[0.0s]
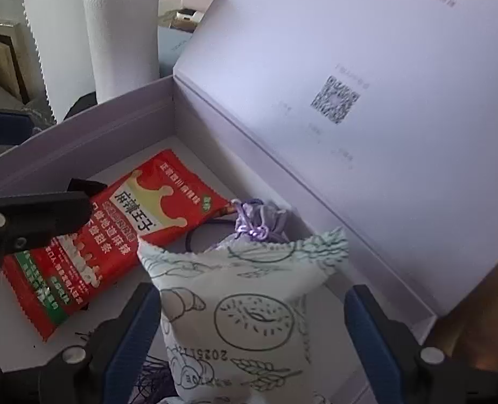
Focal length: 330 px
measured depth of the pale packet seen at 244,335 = 10.9 cm
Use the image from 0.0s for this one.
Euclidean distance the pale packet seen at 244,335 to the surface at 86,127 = 16.4 cm
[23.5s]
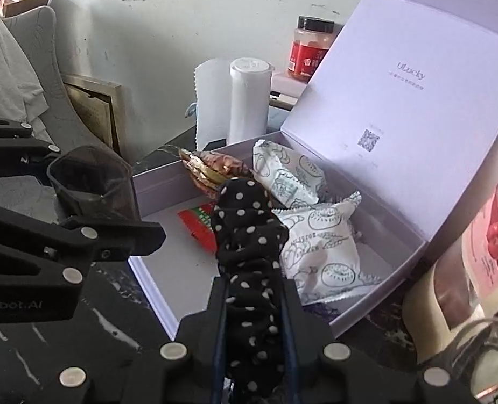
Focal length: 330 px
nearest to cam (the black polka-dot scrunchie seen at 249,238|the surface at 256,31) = the black polka-dot scrunchie seen at 249,238
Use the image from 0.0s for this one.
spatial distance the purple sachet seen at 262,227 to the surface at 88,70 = 20.5 cm
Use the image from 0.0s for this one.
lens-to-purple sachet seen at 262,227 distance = 17.9 cm
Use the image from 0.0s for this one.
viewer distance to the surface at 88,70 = 24.5 cm
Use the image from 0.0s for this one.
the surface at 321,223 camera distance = 17.5 cm
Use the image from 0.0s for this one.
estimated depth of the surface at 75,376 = 6.5 cm
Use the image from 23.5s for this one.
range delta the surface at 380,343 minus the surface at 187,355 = 18.4 cm
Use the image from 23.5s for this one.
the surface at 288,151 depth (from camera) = 31.6 cm
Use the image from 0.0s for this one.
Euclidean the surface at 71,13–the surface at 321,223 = 22.3 cm
